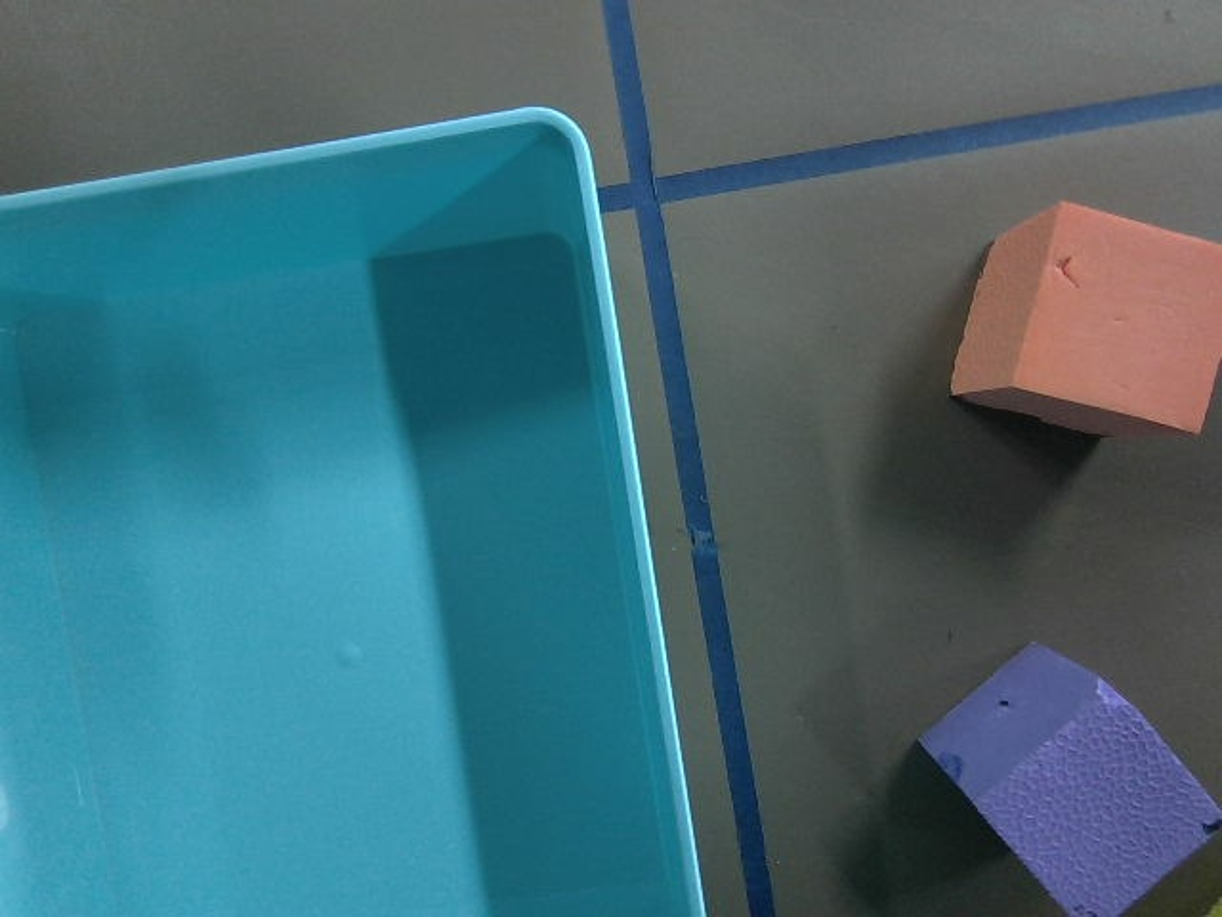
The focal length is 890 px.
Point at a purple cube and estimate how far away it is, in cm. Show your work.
Position in the image: (1070, 772)
Edges: (1004, 841), (1145, 718)
Apparent size = √((1145 - 1004)² + (841 - 718)²) = 187 px
Real size ≈ 6.1 cm
Distance = focal length × real size / apparent size = 890 × 6.1 / 187 = 29.0 cm
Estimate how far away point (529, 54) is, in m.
0.338
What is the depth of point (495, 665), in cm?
34.8
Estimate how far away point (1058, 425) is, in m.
0.334
